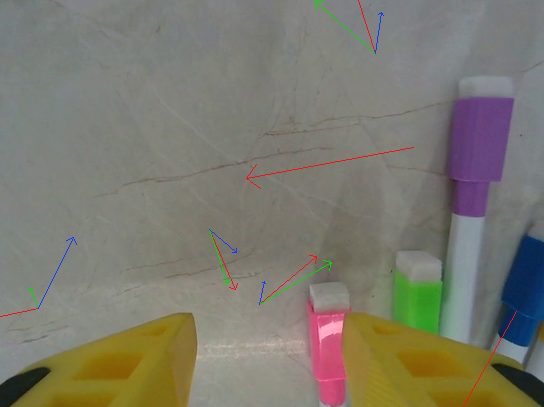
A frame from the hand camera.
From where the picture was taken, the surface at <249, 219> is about 11 centimeters away.
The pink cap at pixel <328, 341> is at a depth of 11 centimeters.
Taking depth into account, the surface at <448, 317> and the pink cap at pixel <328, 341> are 4 centimeters apart.
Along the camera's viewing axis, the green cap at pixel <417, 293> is 10 centimeters out.
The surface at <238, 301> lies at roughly 11 centimeters from the camera.
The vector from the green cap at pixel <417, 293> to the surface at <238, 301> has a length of 6 centimeters.
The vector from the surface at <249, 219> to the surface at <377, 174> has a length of 4 centimeters.
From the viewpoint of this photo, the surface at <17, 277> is 11 centimeters away.
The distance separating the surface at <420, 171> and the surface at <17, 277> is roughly 13 centimeters.
